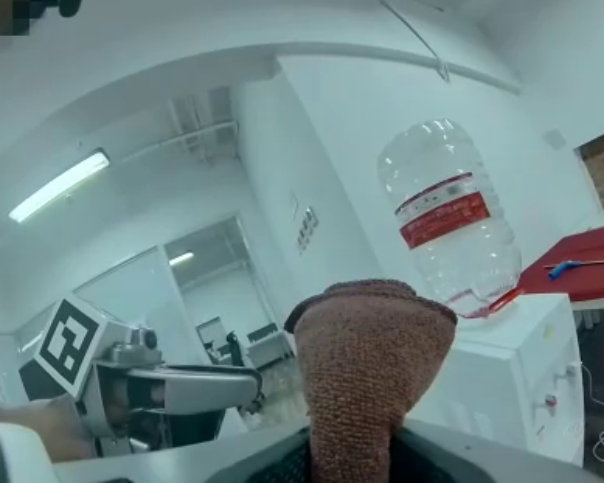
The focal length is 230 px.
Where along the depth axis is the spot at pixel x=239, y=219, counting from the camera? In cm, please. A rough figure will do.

I'd estimate 277 centimetres.

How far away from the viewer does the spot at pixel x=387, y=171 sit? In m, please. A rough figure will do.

Roughly 0.52 metres.

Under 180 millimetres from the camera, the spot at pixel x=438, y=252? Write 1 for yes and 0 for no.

0

